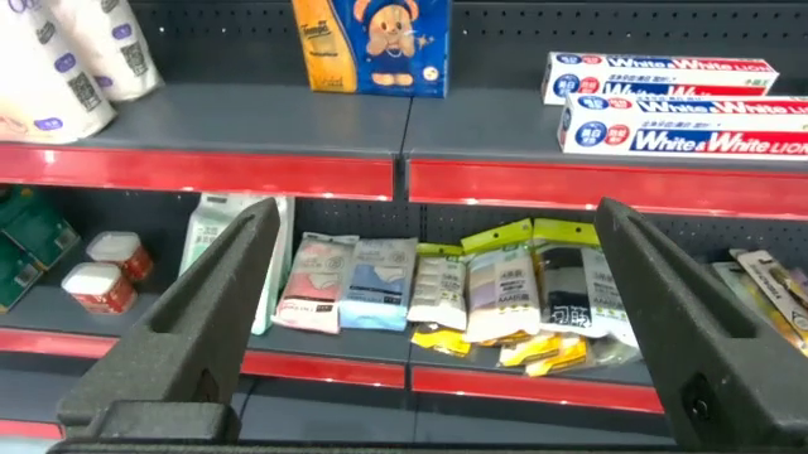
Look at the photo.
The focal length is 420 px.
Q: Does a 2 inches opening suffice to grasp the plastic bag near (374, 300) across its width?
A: No
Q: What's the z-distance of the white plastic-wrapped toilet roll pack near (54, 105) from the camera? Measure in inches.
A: 16.4 inches
